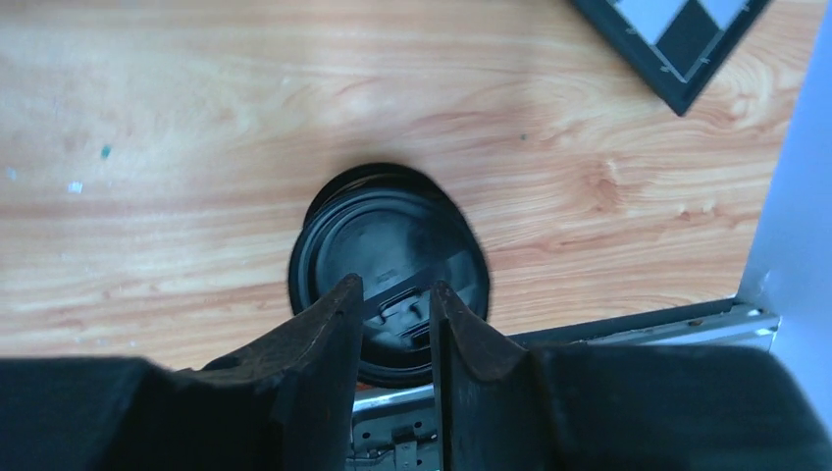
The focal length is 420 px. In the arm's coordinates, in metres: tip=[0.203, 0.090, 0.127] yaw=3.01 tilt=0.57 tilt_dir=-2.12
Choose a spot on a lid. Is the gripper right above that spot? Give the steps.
Lid: at (386, 235)
Going straight down, the gripper lands at: (373, 237)
Gap right in the picture ≈ 0.006 m
Gap up in the picture ≈ 0.001 m
Picture right, in the arm's axes = (cos(yaw), sin(yaw)) = (cos(3.01), sin(3.01)) = (-0.991, 0.131)
Picture up, in the arm's axes = (-sin(yaw), cos(yaw)) = (-0.131, -0.991)
Move = gap right × picture right + gap up × picture up = 0.006 × (-0.991, 0.131) + 0.001 × (-0.131, -0.991) = (-0.006, 0.000) m
New position = tip + move = (0.203, 0.090) + (-0.006, 0.000) = (0.197, 0.090) m
Distance to move = √((-0.006)² + 0.000²) = 0.006 m
Lined up (within 0.02 m)? 0.006 < 0.02, so yes
